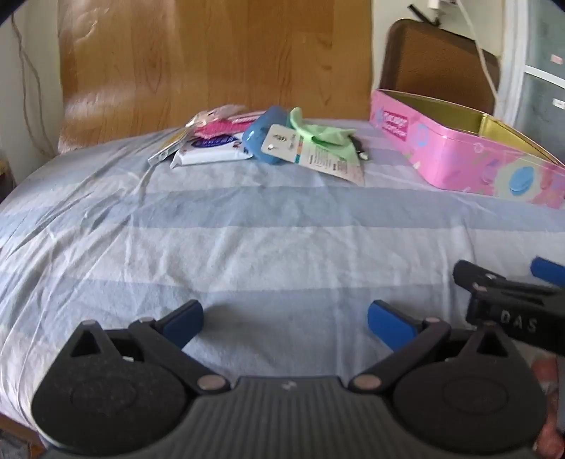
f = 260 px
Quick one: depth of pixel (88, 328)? Approximately 2.8 in
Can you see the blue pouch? Yep
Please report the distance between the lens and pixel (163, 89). Approximately 16.9 in
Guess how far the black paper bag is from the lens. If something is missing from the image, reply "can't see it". can't see it
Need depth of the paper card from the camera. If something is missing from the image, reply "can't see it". Approximately 10.4 in
